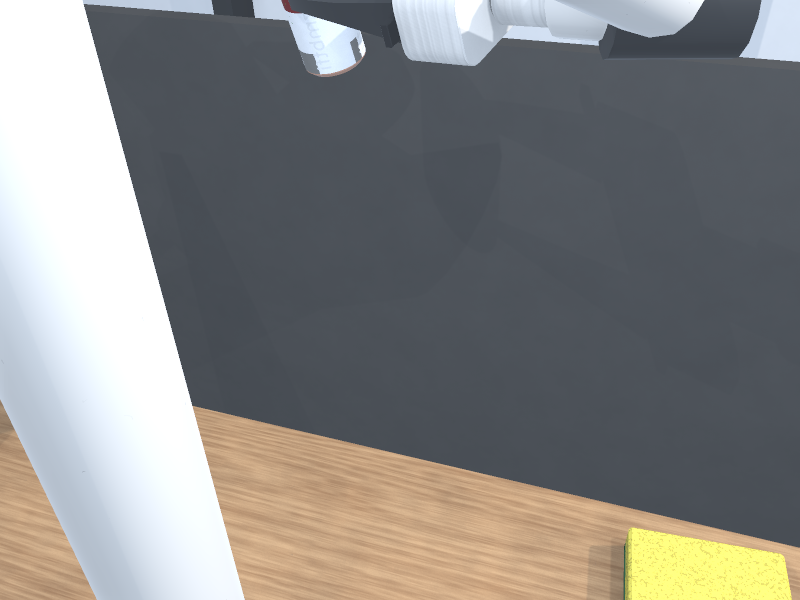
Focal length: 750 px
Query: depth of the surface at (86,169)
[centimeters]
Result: 18
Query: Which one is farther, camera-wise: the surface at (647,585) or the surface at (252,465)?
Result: surface at (252,465)
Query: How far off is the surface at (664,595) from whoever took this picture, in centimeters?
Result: 49
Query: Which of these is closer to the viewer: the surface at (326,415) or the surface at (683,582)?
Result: surface at (683,582)
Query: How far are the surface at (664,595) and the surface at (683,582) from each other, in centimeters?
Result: 2
